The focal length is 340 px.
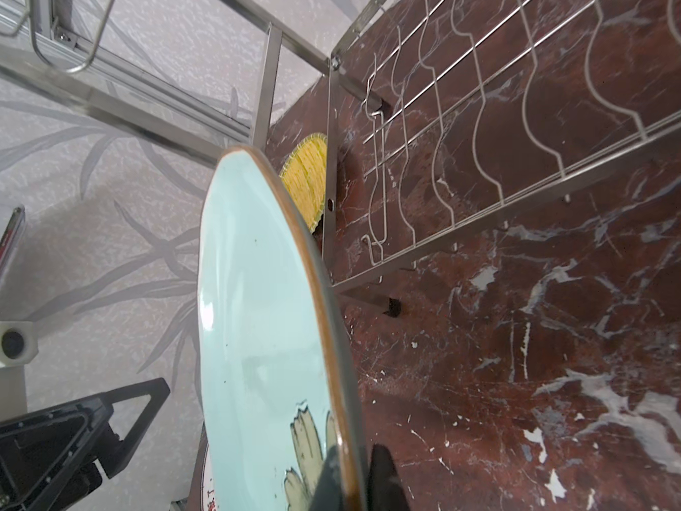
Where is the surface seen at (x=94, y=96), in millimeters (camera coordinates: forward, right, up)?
(208, -143, 87)

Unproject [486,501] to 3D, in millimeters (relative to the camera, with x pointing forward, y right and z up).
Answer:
(207, 92, -144)

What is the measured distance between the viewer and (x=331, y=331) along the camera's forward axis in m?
0.08

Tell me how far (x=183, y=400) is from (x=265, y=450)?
61.2cm

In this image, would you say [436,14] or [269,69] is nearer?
[269,69]

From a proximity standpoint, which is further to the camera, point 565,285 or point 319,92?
point 319,92

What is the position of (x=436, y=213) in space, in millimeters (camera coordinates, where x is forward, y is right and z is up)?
(305, 86, 35)

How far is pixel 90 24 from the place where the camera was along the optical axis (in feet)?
2.04

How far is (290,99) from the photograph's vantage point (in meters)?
0.71

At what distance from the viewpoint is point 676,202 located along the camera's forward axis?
17.2 centimetres

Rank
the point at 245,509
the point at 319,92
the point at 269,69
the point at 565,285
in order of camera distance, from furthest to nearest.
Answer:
1. the point at 319,92
2. the point at 269,69
3. the point at 565,285
4. the point at 245,509

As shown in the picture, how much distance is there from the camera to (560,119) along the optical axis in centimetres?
23.4

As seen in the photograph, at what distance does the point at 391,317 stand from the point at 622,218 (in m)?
0.18

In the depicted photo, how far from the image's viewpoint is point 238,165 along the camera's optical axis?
14.5 cm

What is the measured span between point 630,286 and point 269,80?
29.4 centimetres

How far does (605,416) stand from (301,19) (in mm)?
607

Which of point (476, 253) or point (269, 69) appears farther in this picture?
point (269, 69)

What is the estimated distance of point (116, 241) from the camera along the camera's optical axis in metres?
0.66

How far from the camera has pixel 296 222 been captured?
97 mm

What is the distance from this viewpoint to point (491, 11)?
0.31m

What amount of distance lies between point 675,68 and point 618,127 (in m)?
0.04

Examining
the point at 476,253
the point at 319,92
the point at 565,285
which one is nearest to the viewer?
the point at 565,285

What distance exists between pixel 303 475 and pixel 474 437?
0.14 meters
